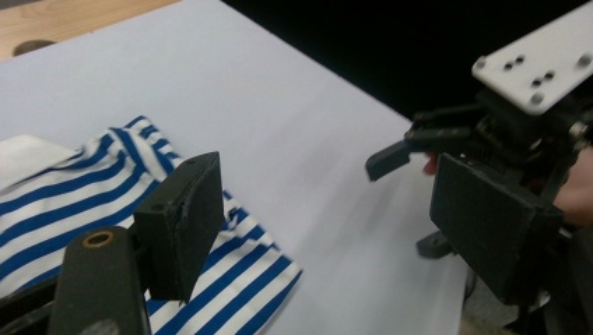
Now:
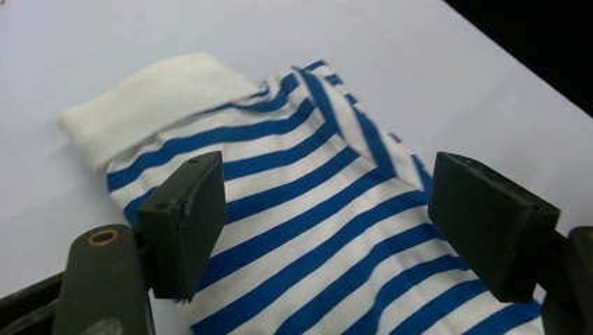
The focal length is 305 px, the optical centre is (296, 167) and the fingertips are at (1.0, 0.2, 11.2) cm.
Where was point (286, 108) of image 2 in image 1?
[105, 160]
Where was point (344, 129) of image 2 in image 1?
[150, 167]
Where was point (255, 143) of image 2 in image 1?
[76, 192]
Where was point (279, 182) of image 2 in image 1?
[99, 216]
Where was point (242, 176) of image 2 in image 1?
[62, 219]
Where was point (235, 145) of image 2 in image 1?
[56, 198]
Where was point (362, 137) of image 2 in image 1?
[163, 171]
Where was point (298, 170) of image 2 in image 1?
[119, 204]
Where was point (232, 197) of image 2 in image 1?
[53, 235]
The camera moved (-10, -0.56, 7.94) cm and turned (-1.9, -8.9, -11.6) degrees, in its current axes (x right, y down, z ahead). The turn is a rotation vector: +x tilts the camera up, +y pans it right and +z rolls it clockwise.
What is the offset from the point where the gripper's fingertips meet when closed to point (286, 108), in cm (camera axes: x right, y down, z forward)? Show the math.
In image 1: (105, 160)
Lens distortion: small
Without the rotation = (105, 160) rotated by (1.9, 8.9, 11.6) degrees = (171, 120)
Parallax in x = 171 - 286 = -115 px
Pixels from centre = 171 - 296 = -125 px
Depth = (focal length * move right - pixels from centre * move ahead) / parallax = (305 * (-10) - (-125) * 7.94) / (-115) = (-3050 - (-992.5)) / (-115) = -2057.5 / (-115) = 17.9 cm
Right of the camera = (x - centre x) * depth / focal length = (286 - 296) * 17.9 / 305 = -0.6 cm
Down from the camera = (y - centre y) * depth / focal length = (108 - 167) * 17.9 / 305 = -3.5 cm
From the fingertips = (right, down, depth) - fingertips = (-0.6, -3.5, 17.9) - (1.0, 0.2, 11.2) = (-1.6, -3.7, 6.7) cm
Between the fingers? no
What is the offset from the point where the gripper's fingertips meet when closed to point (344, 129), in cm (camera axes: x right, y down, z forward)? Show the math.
In image 1: (150, 167)
Lens distortion: small
Without the rotation = (150, 167) rotated by (1.9, 8.9, 11.6) degrees = (208, 134)
Parallax in x = 208 - 344 = -136 px
Pixels from centre = 208 - 296 = -88 px
Depth = (focal length * move right - pixels from centre * move ahead) / parallax = (305 * (-10) - (-88) * 7.94) / (-136) = (-3050 - (-698.72)) / (-136) = -2351.28 / (-136) = 17.3 cm
Right of the camera = (x - centre x) * depth / focal length = (344 - 296) * 17.3 / 305 = 2.7 cm
Down from the camera = (y - centre y) * depth / focal length = (129 - 167) * 17.3 / 305 = -2.2 cm
From the fingertips = (right, down, depth) - fingertips = (2.7, -2.2, 17.3) - (1.0, 0.2, 11.2) = (1.7, -2.4, 6.1) cm
Between the fingers? no
